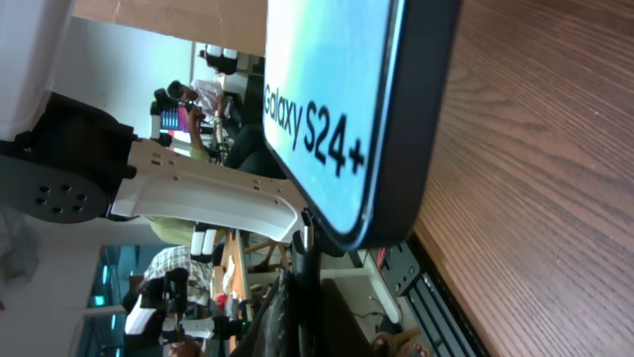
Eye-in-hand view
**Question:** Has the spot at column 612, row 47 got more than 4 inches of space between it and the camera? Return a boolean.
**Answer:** true

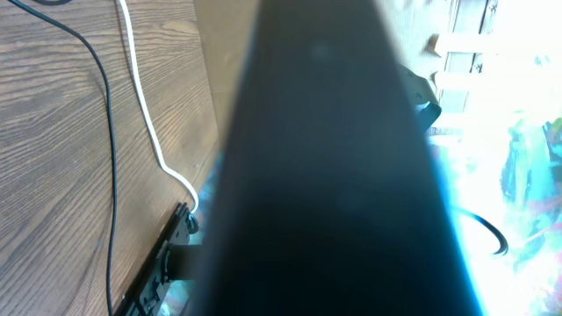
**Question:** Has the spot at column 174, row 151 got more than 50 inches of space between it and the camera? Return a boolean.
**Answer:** false

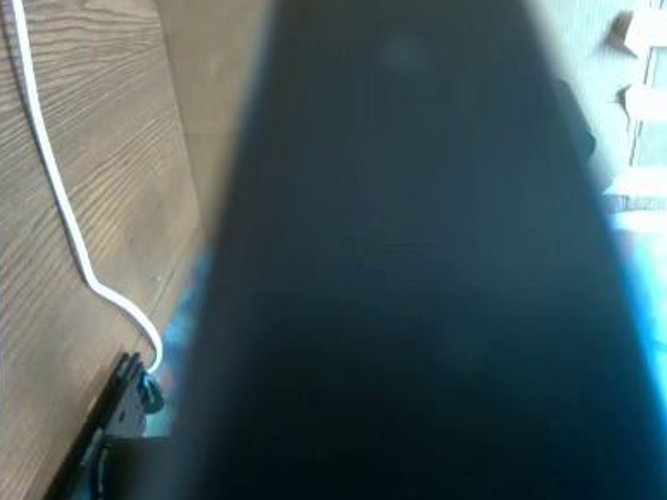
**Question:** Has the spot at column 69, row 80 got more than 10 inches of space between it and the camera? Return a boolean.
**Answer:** true

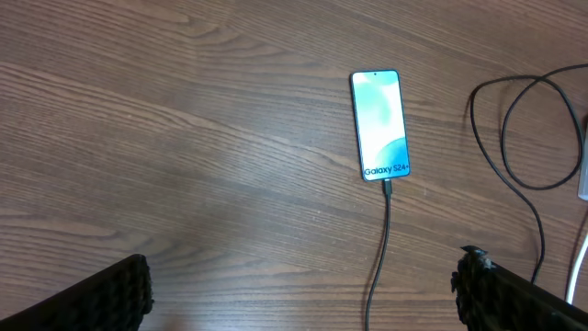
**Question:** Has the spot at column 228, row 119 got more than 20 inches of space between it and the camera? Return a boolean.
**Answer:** false

